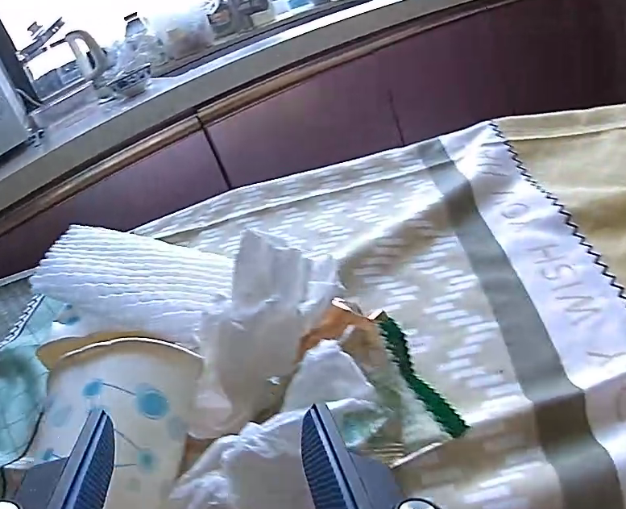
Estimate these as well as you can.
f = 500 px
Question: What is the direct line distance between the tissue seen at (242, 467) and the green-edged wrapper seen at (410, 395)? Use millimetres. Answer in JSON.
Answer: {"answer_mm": 79}

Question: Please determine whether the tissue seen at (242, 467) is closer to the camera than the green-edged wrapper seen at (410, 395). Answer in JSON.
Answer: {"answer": true}

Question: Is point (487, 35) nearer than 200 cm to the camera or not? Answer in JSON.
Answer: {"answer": true}

